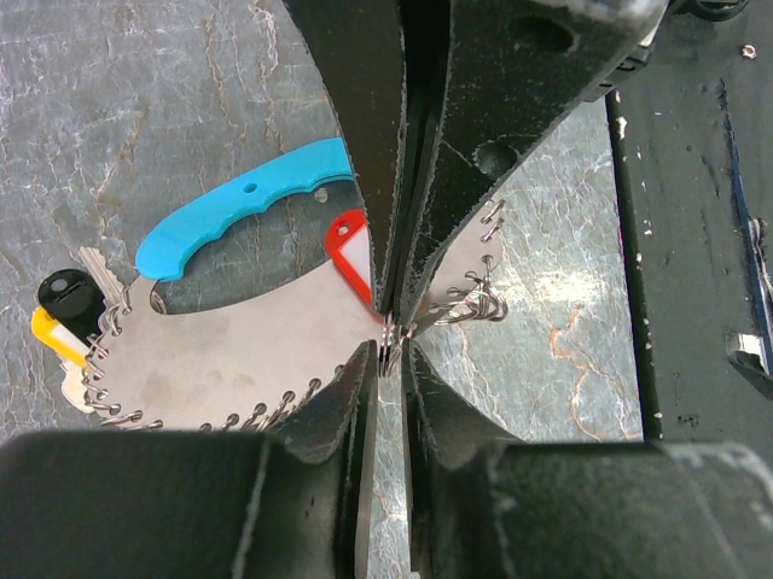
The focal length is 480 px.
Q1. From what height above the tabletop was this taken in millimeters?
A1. 216

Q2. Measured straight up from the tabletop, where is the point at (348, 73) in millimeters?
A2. 143

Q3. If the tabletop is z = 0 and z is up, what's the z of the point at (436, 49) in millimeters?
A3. 153

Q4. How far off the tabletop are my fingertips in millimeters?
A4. 66

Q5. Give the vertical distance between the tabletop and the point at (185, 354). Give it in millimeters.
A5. 26

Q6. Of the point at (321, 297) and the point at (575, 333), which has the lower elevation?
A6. point at (575, 333)

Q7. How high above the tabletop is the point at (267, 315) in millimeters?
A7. 30

